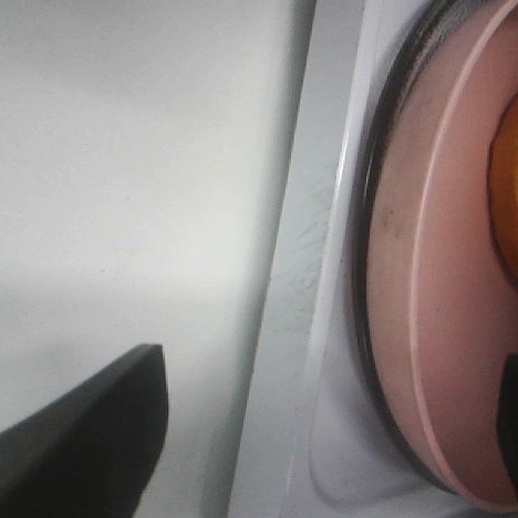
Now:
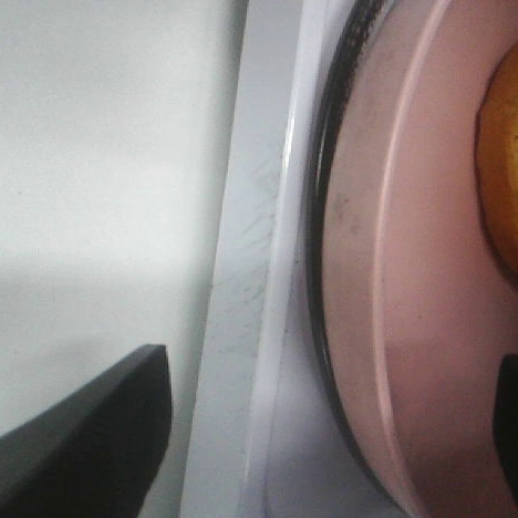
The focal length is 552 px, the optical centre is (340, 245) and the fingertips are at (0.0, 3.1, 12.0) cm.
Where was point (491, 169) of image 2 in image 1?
[501, 191]
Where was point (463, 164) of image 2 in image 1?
[479, 187]
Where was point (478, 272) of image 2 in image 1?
[487, 278]
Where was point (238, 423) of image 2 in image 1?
[291, 387]
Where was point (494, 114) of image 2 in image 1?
[505, 146]
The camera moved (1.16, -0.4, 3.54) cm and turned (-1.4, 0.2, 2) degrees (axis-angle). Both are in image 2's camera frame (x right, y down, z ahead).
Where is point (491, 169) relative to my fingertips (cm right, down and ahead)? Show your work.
In image 1: (501, 191)
Lens distortion: small
With the camera's turn undone = (501, 191) rotated by (1.4, -0.2, -2) degrees = (497, 172)
Parallax in x = 497 − 491 = 6 px, too small to triangulate
Depth ≈ 18.4 cm
Right of the camera = (x − centre x) × depth / focal length = (491 − 340) × 18.4 / 552 = 5.0 cm
Down from the camera = (y − centre y) × depth / focal length = (169 − 245) × 18.4 / 552 = -2.5 cm
Offset = (right, down, depth) − fingertips = (5.0, -2.5, 18.4) − (0.0, 3.1, 12.0) = (5.0, -5.6, 6.4) cm
If I closed now, would that point be between the fingertips? no
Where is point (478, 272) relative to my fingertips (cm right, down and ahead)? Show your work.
In image 1: (487, 278)
Lens distortion: small
With the camera's turn undone = (487, 278) rotated by (1.4, -0.2, -2) degrees = (486, 259)
Parallax in y = 259 − 272 = -13 px
Pixels from centre = 259 − 245 = 14 px
Depth = (focal length × move down − pixels from centre × move ahead) / parallax = (552 × (-0.4) − 14 × 3.54) / (-13) = (-220.8 − 49.56) / (-13) = -270.36 / (-13) = 20.8 cm
Right of the camera = (x − centre x) × depth / focal length = (478 − 340) × 20.8 / 552 = 5.2 cm
Down from the camera = (y − centre y) × depth / focal length = (272 − 245) × 20.8 / 552 = 1.0 cm
Offset = (right, down, depth) − fingertips = (5.2, 1.0, 20.8) − (0.0, 3.1, 12.0) = (5.2, -2.1, 8.8) cm
If I closed now, would that point be between the fingertips? no
